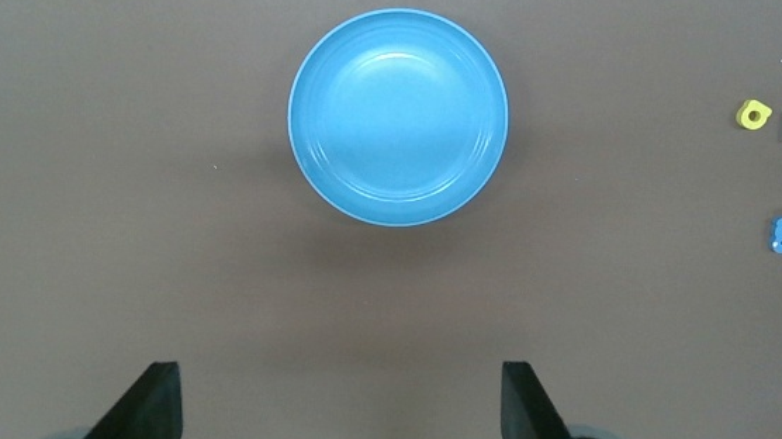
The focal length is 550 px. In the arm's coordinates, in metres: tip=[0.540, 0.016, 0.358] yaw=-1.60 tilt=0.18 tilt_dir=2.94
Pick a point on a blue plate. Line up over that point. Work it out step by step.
Blue plate: pixel (398, 102)
Where the gripper would land: (377, 134)
Error right in the image ≈ 0.020 m
Error up in the image ≈ 0.029 m
Image right, in the arm's axes = (cos(yaw), sin(yaw)) = (cos(-1.60), sin(-1.60)) = (-0.029, -1.000)
Image up, in the arm's axes = (-sin(yaw), cos(yaw)) = (1.000, -0.029)
Move = error right · image right + error up · image up = 0.020 · (-0.029, -1.000) + 0.029 · (1.000, -0.029) = (0.028, -0.021) m
New position = tip + move = (0.540, 0.016) + (0.028, -0.021) = (0.568, -0.005) m
Distance to move = √(0.028² + (-0.021)²) = 0.035 m
Lined up to begin with (within 0.02 m)? 0.035 ≥ 0.02, so no
